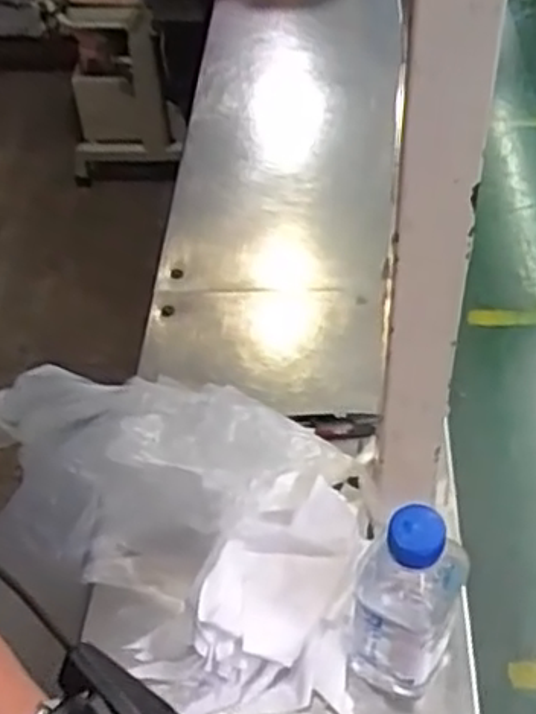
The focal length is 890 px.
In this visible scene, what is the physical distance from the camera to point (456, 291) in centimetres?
47.3

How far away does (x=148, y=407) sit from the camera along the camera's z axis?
68.8 centimetres

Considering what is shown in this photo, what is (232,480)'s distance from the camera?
61.6 centimetres

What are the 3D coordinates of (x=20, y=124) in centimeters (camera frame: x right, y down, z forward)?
(-58.4, -55.5, 216.7)

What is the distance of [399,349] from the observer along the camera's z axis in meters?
0.51

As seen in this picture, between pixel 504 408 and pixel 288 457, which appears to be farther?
pixel 504 408

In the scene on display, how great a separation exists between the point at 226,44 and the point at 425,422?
0.82m

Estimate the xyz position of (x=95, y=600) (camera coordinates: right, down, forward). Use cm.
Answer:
(-12.1, 17.2, 65.1)

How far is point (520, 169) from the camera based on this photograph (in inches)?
40.18

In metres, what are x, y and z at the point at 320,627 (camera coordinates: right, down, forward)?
(0.035, 0.178, 0.594)

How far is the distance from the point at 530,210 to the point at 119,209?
3.885ft

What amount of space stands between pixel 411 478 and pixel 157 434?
191 millimetres

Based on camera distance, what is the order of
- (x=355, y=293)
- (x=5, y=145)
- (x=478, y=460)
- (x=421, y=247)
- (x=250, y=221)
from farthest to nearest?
(x=5, y=145) → (x=250, y=221) → (x=355, y=293) → (x=478, y=460) → (x=421, y=247)

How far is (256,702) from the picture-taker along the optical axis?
0.59 meters

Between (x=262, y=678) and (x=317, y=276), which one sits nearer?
(x=262, y=678)

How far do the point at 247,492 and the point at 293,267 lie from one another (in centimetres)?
32.4

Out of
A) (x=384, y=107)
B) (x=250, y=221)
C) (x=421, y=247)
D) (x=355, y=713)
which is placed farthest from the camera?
(x=384, y=107)

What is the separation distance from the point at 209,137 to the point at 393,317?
0.62 metres

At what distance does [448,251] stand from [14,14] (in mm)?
2033

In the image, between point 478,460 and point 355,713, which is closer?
point 355,713

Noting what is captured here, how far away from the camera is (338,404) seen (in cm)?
74.1

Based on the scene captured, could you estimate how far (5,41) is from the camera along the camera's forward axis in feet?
7.42

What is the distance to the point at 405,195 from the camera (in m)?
0.42
